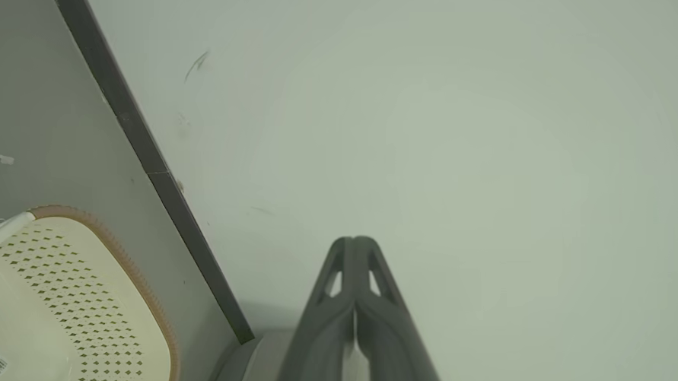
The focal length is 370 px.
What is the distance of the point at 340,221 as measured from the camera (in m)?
0.65

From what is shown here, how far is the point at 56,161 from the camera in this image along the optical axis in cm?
49.3

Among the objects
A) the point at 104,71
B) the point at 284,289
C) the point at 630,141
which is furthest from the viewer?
the point at 284,289

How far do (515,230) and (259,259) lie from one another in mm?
473

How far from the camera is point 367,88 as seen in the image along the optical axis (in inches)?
19.69

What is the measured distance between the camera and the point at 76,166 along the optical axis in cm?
52.1

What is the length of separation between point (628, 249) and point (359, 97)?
18.79 inches

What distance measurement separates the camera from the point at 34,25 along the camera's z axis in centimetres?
47.2

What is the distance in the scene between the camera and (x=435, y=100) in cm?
48.9

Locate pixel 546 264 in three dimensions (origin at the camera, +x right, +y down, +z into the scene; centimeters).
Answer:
(35.1, 12.6, 60.5)

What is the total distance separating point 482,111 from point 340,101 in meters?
0.19

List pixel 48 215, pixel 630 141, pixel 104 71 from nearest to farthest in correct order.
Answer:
pixel 48 215 < pixel 630 141 < pixel 104 71

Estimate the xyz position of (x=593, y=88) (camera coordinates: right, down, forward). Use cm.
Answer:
(30.7, -12.3, 42.7)

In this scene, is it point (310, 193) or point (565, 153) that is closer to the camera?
point (565, 153)

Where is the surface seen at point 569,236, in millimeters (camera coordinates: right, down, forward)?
(364, 74, 562)

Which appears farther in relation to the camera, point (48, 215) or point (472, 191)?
point (472, 191)

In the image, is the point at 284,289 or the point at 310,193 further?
the point at 284,289

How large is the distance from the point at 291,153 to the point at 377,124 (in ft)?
0.48

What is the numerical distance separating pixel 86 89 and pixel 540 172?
2.161 ft

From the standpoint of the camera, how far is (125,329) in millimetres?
460

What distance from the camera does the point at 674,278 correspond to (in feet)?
1.82

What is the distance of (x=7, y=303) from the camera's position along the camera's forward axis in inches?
16.28

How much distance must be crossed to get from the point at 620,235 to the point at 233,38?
62.9 cm
